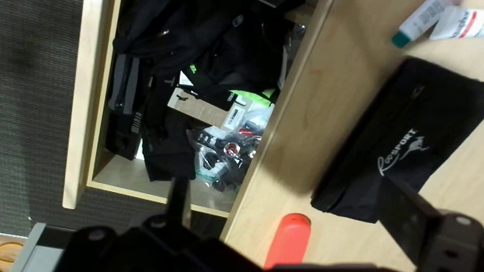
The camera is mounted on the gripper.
Query: Quick question, how long is the black RooSport pouch in inches? Tell me briefly.
Result: Roughly 6.5 inches at its longest.
Query: Could you tell me how far apart the black RooSport pouch at (404, 131) and the pulled-out drawer at (82, 93) really are in inches? Tell me briefly.
Result: Just about 13.7 inches.
